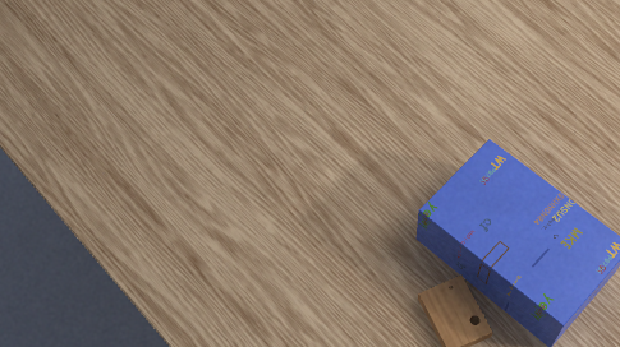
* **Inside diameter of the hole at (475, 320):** 1.2 cm
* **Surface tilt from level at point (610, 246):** 0 deg
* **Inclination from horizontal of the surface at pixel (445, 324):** 0 deg
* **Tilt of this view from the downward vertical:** 29 deg
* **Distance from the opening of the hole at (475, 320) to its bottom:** 1.6 cm
